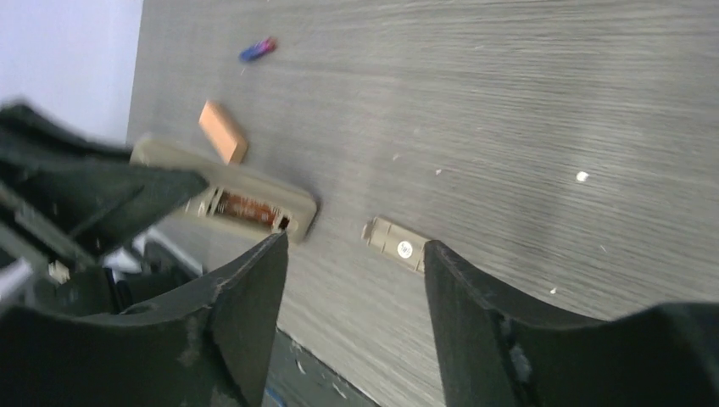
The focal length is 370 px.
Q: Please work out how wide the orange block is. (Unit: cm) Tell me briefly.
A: Looks like 3.3 cm.
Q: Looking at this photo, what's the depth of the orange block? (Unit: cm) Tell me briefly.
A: 36.6 cm or so.
